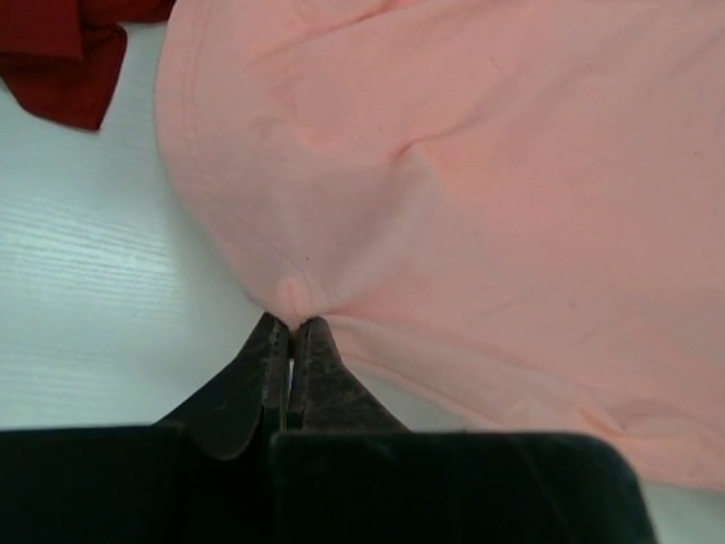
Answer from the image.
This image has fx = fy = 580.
Input: Depth to point (474, 378), please.
Output: 37.8 cm.
Input: What's the spatial distance between point (76, 165) and point (274, 329)?
Output: 26.6 cm.
Input: Depth reading at point (620, 183)?
Output: 45.2 cm.
Input: What distance is point (578, 390) from the camera at?
Output: 40.8 cm.
Input: Out of point (143, 144) and point (274, 329), which is closer in?
Output: Point (274, 329).
Input: How much distance separates the camera from point (66, 419)?
Output: 32.1 cm.
Input: How far off is point (76, 165) from whoever took this picture?
Output: 33.6 cm.
Input: How far off is point (620, 183) from point (143, 144)?
Output: 34.6 cm.
